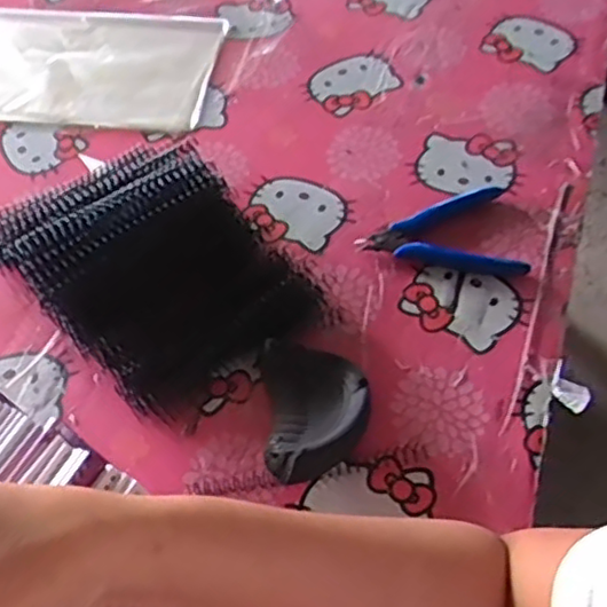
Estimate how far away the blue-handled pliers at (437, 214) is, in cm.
58.3
